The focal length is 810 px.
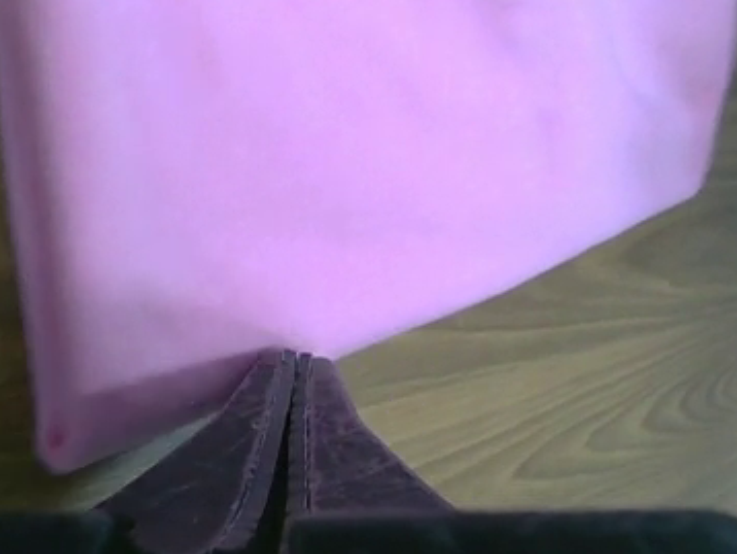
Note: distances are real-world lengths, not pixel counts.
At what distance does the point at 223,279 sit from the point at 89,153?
0.034 m

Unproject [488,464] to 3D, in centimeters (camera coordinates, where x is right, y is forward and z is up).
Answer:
(3.5, 23.6, -5.5)

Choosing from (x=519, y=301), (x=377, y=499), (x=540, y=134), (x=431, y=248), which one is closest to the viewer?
(x=377, y=499)

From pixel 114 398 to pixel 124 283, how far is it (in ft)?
0.063

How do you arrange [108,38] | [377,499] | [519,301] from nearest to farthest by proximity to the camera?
[377,499] → [108,38] → [519,301]

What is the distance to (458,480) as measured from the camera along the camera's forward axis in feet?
0.739

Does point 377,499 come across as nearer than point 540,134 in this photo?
Yes

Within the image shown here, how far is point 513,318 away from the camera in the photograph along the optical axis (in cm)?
23.1

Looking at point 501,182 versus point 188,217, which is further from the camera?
point 501,182

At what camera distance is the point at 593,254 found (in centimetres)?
26.0

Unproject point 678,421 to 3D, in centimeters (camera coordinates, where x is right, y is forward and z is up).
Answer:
(13.1, 34.6, -6.1)

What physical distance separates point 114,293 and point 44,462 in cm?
3.0

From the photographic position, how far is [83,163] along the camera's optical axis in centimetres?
11.8

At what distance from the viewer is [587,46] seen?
21.4 centimetres

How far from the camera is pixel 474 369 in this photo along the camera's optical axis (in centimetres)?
22.1

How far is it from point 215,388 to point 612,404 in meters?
0.189

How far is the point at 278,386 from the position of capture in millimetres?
122

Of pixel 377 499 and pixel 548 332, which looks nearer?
pixel 377 499

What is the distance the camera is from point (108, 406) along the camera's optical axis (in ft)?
0.422

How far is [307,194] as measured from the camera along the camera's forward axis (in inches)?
6.05

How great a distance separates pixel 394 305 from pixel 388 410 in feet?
0.104

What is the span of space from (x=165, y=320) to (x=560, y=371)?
15.8cm

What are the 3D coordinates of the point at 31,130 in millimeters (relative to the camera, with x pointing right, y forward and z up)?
(-48, 113, 21)
